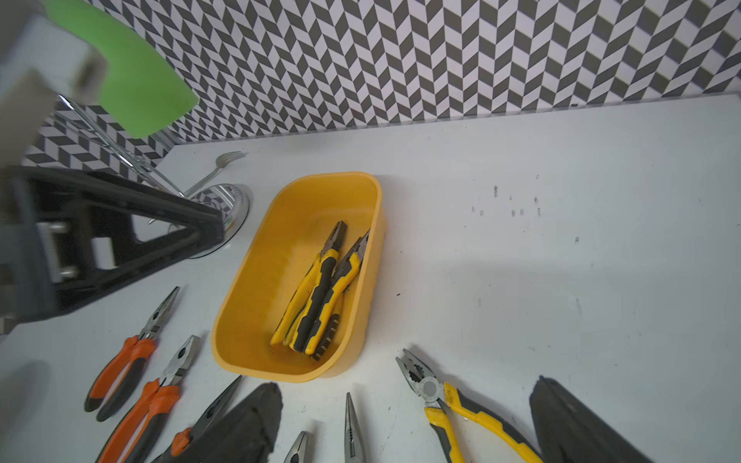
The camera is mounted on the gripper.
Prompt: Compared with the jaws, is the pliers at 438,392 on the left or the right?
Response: right

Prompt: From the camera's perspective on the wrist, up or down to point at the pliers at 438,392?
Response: down

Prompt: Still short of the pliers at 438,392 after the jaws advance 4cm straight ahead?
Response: yes

